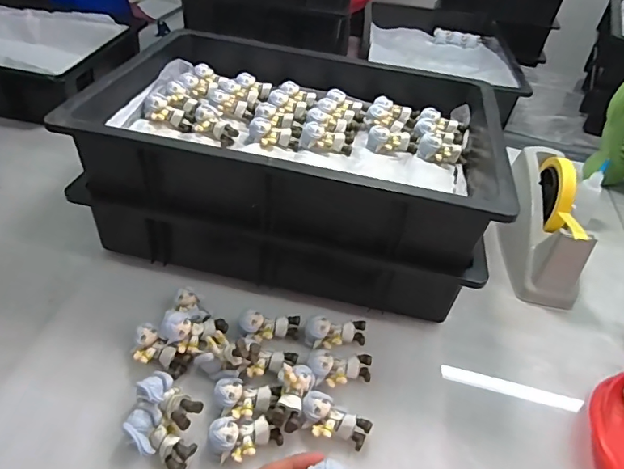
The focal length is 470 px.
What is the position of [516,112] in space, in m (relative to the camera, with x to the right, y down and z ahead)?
(0.402, -0.238, 0.929)

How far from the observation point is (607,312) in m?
0.57

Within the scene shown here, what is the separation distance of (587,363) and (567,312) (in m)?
0.07

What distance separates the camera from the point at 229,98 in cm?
61.2

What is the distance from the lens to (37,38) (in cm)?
92.7

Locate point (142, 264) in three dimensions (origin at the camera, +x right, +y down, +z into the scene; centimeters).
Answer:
(-20.7, 3.6, 58.0)

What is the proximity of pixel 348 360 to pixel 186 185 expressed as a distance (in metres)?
0.24

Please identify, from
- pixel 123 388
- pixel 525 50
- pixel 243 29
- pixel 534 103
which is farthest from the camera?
pixel 525 50

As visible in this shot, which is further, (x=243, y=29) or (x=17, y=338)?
(x=243, y=29)

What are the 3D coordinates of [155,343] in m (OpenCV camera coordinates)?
(-0.150, 0.104, 0.454)

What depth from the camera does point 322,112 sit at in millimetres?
605

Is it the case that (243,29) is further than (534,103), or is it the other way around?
(534,103)

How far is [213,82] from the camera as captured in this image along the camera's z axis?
65.4 cm

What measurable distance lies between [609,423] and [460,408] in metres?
0.14

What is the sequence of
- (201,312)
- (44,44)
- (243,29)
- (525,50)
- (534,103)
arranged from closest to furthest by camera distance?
(201,312), (243,29), (44,44), (534,103), (525,50)

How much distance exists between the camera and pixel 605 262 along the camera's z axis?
0.64 metres

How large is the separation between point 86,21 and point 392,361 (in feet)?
2.85

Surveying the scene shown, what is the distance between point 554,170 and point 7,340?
650 millimetres

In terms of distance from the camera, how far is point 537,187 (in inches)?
24.11

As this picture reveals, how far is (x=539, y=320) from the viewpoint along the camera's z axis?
554mm

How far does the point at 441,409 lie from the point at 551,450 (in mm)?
102

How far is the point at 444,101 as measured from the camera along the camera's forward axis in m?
0.67

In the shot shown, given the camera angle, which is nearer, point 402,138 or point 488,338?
point 488,338
